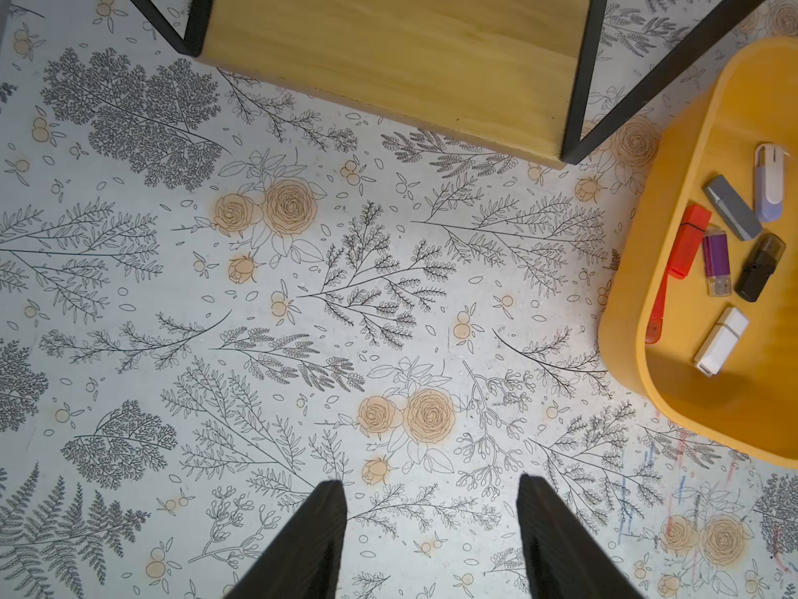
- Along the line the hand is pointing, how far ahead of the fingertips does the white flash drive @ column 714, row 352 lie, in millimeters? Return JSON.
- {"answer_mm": 157}
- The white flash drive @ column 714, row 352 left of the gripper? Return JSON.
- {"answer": false}
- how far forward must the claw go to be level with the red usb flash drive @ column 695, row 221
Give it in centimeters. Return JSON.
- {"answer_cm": 20.0}
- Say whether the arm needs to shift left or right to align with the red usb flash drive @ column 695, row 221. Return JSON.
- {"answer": "right"}
